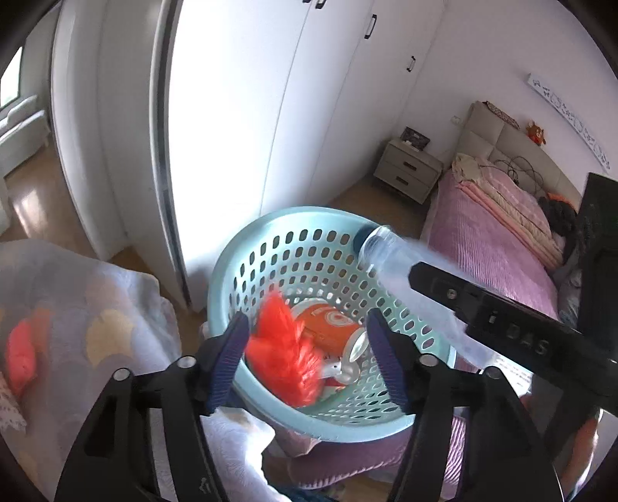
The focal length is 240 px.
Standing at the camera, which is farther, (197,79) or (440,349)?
(197,79)

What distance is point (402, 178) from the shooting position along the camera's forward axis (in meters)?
1.723

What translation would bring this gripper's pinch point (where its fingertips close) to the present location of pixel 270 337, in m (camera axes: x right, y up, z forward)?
(-0.041, -0.053, 0.111)

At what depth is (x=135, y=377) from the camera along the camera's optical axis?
6.2 cm

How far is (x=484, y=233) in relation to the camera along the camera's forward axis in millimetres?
846

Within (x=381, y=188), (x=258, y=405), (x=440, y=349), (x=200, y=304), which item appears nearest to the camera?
(x=258, y=405)

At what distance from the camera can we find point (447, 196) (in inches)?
42.97

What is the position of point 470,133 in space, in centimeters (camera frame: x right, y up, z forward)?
(122.9, 93.0, 131.7)

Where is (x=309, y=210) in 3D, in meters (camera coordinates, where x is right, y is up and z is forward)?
(0.001, 0.053, 0.276)

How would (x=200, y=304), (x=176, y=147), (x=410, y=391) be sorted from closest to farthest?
1. (x=410, y=391)
2. (x=176, y=147)
3. (x=200, y=304)

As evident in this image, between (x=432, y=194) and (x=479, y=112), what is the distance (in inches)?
31.90

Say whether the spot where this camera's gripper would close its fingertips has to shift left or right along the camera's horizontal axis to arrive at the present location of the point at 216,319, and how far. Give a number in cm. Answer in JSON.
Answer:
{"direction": "left", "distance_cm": 6.9}

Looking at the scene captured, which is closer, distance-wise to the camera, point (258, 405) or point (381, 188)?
point (258, 405)

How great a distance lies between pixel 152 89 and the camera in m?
0.260

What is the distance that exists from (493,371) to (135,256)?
47.20 inches

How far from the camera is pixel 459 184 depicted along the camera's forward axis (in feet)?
3.718

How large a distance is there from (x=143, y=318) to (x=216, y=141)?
1.353 ft

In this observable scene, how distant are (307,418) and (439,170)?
6.156 ft

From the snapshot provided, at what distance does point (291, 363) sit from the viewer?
222mm

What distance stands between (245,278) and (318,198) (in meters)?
1.103

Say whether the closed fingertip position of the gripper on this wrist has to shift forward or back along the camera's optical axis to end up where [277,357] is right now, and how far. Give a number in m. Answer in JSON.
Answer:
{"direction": "forward", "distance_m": 0.094}

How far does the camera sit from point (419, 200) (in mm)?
1727

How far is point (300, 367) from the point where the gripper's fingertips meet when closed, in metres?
0.122

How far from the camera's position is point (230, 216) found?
2.192ft

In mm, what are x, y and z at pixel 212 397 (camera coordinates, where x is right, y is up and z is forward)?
(-32, -48, 64)

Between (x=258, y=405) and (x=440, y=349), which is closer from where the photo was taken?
(x=258, y=405)

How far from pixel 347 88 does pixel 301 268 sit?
82.9 centimetres
